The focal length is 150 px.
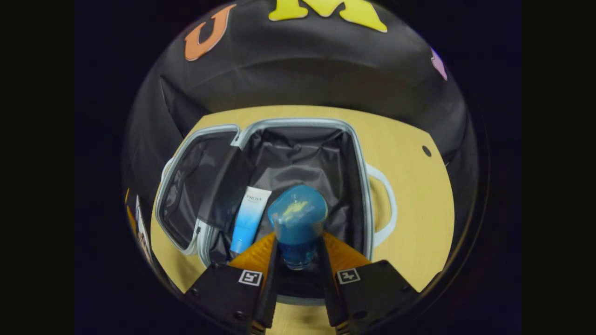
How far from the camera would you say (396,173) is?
1.069ft

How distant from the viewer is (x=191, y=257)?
23.6cm

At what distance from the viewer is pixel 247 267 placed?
80 millimetres

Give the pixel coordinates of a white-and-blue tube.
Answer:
(247, 215)

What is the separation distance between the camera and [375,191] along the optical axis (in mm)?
307

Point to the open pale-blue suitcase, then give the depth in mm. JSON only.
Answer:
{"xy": [358, 153], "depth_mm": 240}

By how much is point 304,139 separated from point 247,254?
29.2 cm

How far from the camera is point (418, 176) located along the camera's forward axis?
1.033ft

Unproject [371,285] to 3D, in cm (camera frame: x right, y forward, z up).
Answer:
(3.7, 5.1, -5.9)

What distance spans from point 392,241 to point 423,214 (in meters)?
0.12

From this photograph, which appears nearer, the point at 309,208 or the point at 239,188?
the point at 309,208

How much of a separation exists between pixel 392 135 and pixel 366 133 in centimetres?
9.8

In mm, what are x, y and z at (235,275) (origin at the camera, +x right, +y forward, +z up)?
(-34, 64, -59)

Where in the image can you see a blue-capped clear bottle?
(297, 223)

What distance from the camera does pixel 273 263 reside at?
87 millimetres

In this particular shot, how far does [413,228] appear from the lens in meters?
0.24

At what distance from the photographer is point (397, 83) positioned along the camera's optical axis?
0.36 meters

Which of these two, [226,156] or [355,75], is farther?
[355,75]

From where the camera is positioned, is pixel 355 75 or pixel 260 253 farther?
pixel 355 75

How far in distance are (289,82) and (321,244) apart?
57.7 centimetres
